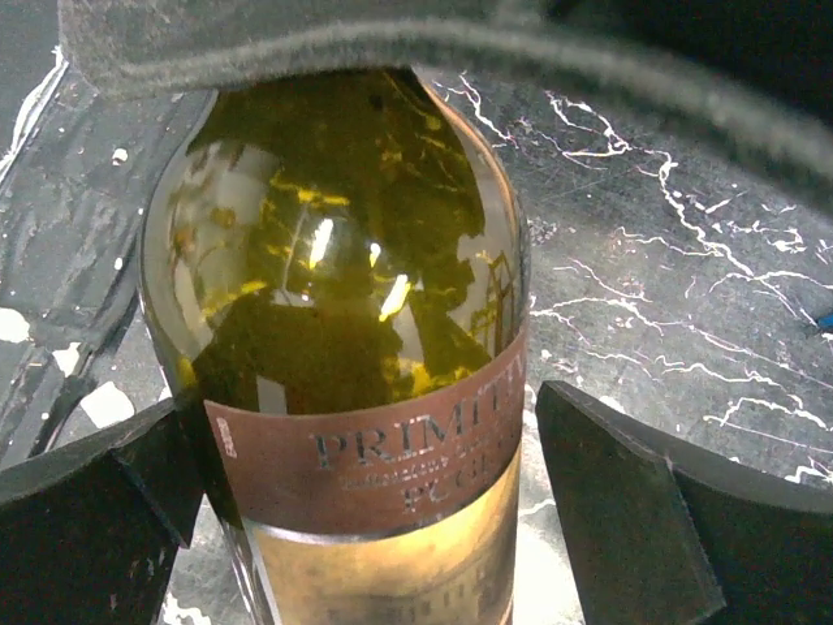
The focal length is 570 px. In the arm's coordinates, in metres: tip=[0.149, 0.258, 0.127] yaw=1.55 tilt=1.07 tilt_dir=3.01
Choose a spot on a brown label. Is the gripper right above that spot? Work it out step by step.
Brown label: at (353, 475)
Where the gripper would land: (377, 390)
Error right in the picture ≈ -0.016 m
Error up in the picture ≈ -0.017 m
Picture right, in the arm's axes = (cos(yaw), sin(yaw)) = (cos(1.55), sin(1.55)) = (0.021, 1.000)
Picture up, in the arm's axes = (-sin(yaw), cos(yaw)) = (-1.000, 0.021)
Move = error right × picture right + error up × picture up = -0.016 × (0.021, 1.000) + (-0.017) × (-1.000, 0.021) = (0.017, -0.016) m
Target = tip + move = (0.149, 0.258) + (0.017, -0.016) = (0.166, 0.242) m
Length of the move = √(0.017² + (-0.016)²) = 0.023 m
Lined up (within 0.02 m)? 0.023 ≥ 0.02, so no
